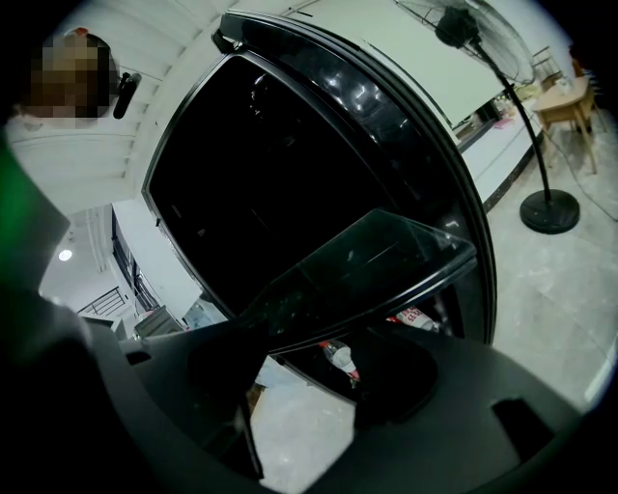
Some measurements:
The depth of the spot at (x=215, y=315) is 56.8 cm.
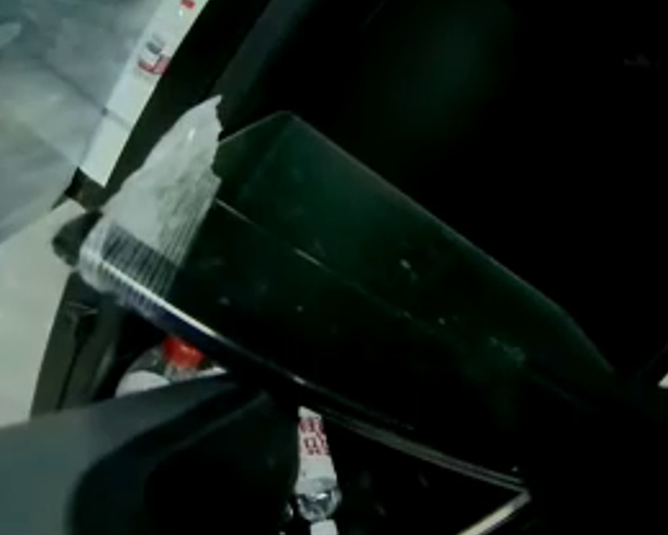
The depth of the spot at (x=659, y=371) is 22.7 cm.
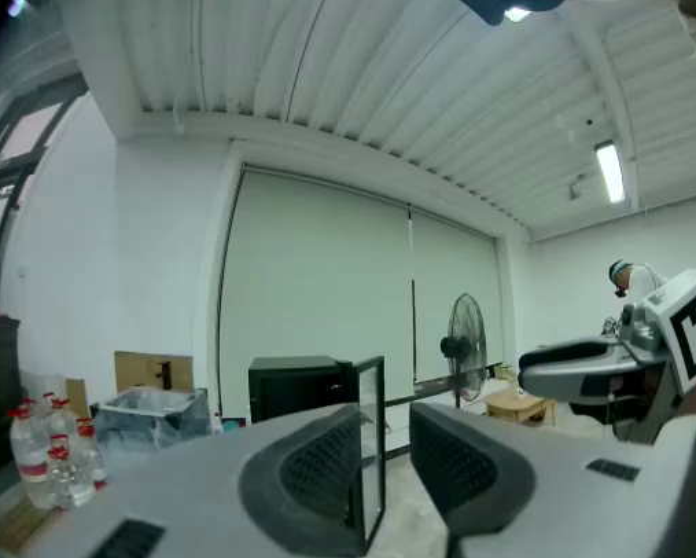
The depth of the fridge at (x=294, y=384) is 74.7 cm.
